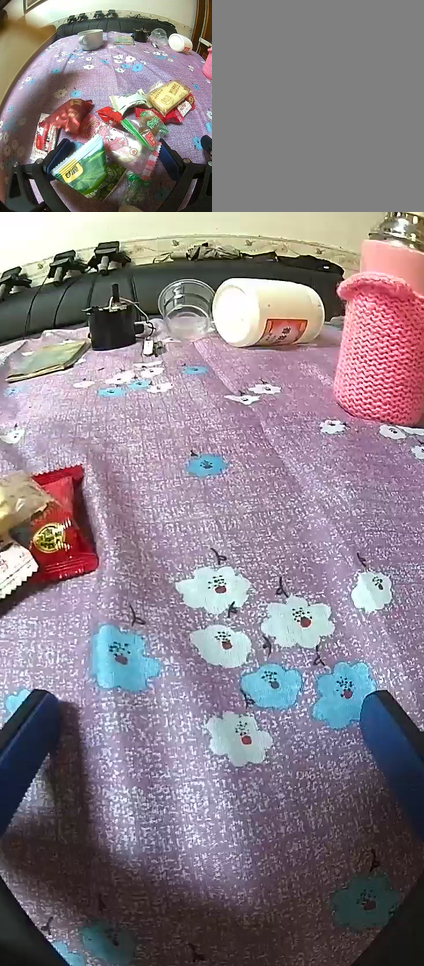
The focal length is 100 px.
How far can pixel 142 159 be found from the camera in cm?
7.9

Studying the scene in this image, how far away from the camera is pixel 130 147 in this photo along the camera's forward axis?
0.09 m

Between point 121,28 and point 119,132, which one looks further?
point 121,28

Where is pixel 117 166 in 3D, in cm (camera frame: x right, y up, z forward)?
(1.1, -6.2, 8.8)

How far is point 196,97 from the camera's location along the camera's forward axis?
0.484 feet

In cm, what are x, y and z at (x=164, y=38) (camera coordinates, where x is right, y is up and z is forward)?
(24.7, 30.2, 31.4)

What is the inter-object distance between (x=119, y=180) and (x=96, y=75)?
0.583 feet

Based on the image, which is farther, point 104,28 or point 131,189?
point 104,28

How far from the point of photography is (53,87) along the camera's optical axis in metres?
0.18

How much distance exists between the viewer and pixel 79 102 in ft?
0.37

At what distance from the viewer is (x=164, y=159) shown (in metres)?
0.08

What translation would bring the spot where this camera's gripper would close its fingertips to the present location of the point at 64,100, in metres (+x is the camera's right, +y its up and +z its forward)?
(-0.078, 0.050, 0.029)

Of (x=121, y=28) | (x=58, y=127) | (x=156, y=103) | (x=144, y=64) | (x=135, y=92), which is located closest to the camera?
(x=58, y=127)

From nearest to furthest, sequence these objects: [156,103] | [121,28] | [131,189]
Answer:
[131,189] < [156,103] < [121,28]

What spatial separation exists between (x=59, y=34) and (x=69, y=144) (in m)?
1.65

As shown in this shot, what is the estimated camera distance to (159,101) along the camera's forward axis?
4.52 inches

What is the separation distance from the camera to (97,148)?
0.249ft

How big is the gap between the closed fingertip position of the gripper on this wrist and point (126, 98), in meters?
0.05

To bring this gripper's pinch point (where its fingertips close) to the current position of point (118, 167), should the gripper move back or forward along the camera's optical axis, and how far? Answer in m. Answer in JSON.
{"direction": "back", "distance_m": 0.040}

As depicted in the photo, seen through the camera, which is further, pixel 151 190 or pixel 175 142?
pixel 175 142

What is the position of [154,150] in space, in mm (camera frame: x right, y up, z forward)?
(46, -43, 82)

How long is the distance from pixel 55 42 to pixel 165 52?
563mm

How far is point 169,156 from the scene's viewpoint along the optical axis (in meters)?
0.07

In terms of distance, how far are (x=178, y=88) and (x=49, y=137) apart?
19.7cm

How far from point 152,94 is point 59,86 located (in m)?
0.17

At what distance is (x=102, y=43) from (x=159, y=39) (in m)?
0.26

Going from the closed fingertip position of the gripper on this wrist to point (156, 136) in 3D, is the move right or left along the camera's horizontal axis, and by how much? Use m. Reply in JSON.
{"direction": "right", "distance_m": 0.042}
